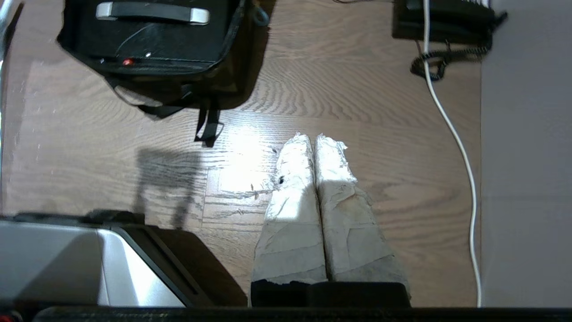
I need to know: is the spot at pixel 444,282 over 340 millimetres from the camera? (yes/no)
Yes.
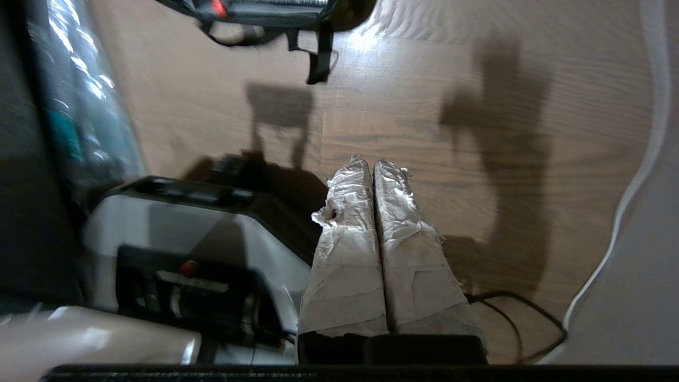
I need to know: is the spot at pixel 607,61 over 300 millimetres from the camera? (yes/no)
Yes.
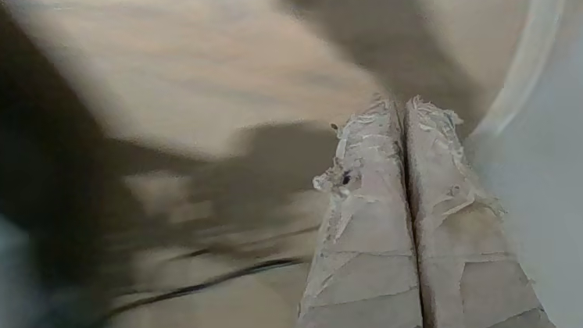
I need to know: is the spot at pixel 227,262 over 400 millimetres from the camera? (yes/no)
Yes.
